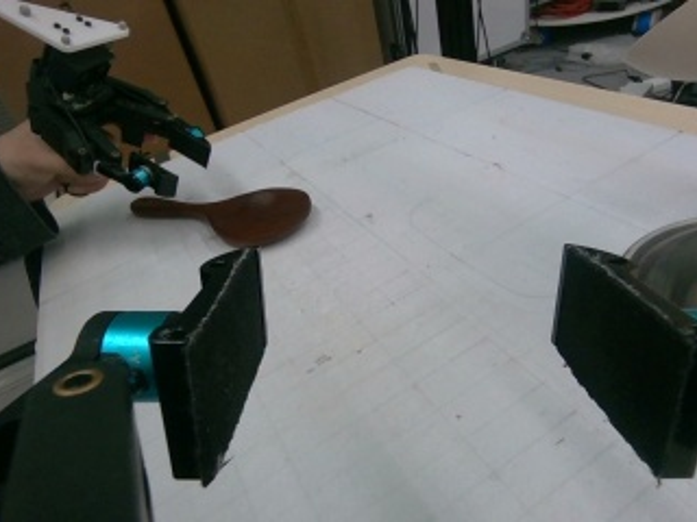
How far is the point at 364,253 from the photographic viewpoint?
341 millimetres

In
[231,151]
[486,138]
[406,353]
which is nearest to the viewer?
[406,353]

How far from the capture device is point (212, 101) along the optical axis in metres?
1.907

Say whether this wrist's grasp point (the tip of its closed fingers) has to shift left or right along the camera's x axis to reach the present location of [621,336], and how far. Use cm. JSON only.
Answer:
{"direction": "right", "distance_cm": 3.4}

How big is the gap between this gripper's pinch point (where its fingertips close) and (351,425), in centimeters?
14.1

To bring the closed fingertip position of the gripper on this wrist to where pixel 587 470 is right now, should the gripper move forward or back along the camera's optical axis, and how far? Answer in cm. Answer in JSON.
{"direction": "forward", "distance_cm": 7.7}

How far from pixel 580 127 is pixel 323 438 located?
1.160ft

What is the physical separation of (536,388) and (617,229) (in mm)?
138

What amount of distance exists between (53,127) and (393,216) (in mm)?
269

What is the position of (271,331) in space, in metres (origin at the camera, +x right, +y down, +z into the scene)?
(-0.048, 0.044, 0.299)

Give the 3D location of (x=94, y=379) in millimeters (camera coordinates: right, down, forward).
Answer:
(-34, 16, 65)

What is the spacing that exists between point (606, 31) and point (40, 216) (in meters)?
2.978

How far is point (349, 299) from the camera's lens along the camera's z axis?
1.004ft

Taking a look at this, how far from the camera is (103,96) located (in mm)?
393

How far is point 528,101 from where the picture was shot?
485 mm

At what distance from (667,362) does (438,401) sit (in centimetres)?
17.2

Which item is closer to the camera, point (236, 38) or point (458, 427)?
point (458, 427)

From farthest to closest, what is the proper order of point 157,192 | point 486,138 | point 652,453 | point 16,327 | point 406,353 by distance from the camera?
point 16,327 → point 486,138 → point 157,192 → point 406,353 → point 652,453

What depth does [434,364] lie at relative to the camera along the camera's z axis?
24.9 centimetres

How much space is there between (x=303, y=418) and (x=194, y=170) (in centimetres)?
38.1

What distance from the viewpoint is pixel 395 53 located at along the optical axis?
2175mm

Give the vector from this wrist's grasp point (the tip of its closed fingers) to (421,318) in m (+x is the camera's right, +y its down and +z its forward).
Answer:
(0.031, 0.028, 0.165)

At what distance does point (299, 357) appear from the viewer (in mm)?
275

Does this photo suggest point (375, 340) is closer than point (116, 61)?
Yes

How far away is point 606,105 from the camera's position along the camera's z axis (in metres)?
0.450

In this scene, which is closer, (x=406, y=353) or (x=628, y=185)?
(x=406, y=353)

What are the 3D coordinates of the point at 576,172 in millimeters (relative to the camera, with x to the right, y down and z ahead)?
(176, -68, 360)
